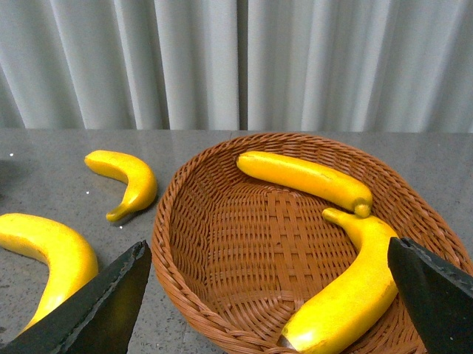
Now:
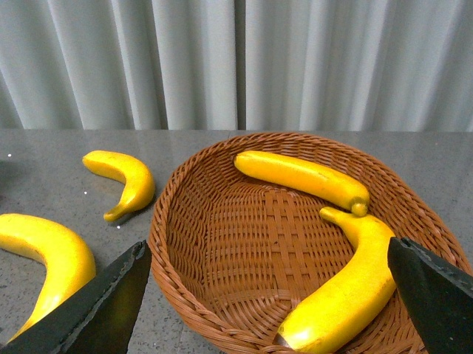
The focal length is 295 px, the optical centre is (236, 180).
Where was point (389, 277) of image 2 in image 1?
[391, 278]
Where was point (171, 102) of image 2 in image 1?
[172, 101]
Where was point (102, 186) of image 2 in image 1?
[104, 185]
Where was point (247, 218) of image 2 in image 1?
[249, 219]
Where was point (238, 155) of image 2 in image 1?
[240, 156]
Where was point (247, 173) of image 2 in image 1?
[250, 174]
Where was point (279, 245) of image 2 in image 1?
[282, 246]
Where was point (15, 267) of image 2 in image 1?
[17, 266]
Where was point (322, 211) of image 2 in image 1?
[325, 212]
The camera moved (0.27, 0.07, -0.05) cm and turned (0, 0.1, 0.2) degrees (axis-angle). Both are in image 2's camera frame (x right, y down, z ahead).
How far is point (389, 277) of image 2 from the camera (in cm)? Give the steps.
In image 1: (391, 278)
Lens distortion: small
Without the rotation = (391, 278) rotated by (0, -0.1, -0.2) degrees = (391, 277)
Parallax in x = 391 − 389 = 2 px, too small to triangulate
Estimated depth ≈ 22.4 cm
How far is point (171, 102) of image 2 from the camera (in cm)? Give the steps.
In image 1: (172, 101)
Lens distortion: small
Without the rotation = (172, 101) rotated by (0, -0.1, -0.2) degrees = (171, 101)
Parallax in y = 101 − 102 = -1 px, too small to triangulate
Estimated depth ≈ 62.8 cm
